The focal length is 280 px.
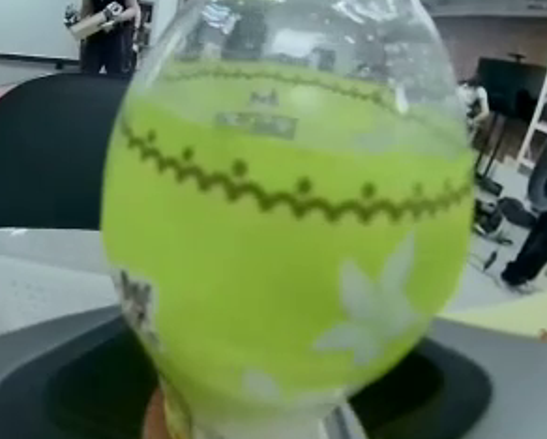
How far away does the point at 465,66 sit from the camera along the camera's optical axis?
3.795 m

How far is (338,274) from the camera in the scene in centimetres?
6.5

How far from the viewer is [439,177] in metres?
0.064

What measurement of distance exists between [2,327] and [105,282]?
0.153m

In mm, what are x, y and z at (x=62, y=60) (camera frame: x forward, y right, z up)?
(2776, -2833, 2032)

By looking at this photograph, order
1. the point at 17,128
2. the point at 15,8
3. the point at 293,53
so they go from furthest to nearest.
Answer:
the point at 15,8 > the point at 17,128 > the point at 293,53

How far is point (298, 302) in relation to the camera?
0.214ft

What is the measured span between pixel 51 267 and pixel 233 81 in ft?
0.920

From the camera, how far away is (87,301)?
10.14 inches

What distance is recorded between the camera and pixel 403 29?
0.059 m

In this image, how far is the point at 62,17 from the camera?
2489 mm

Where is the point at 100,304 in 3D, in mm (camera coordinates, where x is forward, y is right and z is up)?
(262, -175, -95)

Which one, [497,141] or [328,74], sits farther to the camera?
[497,141]

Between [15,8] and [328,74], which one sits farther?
[15,8]

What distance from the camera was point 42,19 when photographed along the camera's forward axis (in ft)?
7.926

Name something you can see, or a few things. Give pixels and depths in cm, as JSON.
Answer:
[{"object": "bottle", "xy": [281, 229], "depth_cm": 6.1}, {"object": "basket", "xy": [12, 293], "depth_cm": 23.2}]

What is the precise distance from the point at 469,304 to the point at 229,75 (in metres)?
1.715

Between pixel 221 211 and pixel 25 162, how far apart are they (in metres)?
0.325
